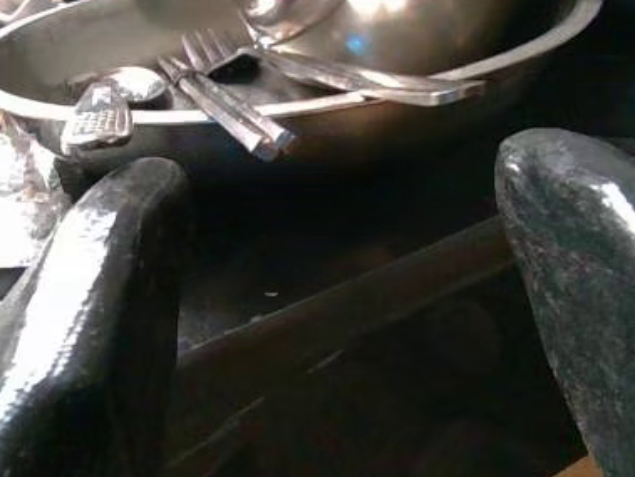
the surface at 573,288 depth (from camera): 3.0 inches.
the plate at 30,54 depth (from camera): 8.7 inches.
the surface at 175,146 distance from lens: 5.7 inches.
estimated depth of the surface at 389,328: 5.8 inches.
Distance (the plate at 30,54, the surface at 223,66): 2.7 inches.
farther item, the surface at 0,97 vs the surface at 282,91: The surface at 282,91.
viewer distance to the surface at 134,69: 9.0 inches.
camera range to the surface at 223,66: 9.0 inches.
